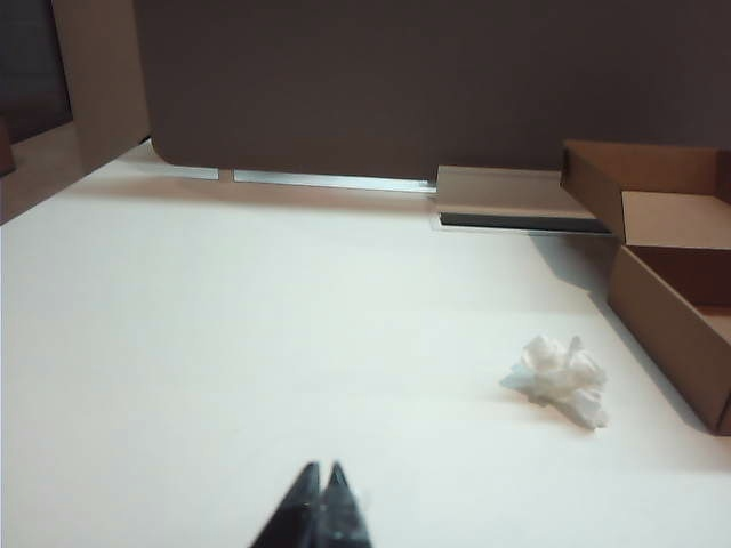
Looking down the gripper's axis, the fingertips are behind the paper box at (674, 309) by 27.5 cm.
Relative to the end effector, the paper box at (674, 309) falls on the right.
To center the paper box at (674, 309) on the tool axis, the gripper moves 23.6 cm right and 13.8 cm down.
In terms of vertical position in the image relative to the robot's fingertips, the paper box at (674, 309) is further up.
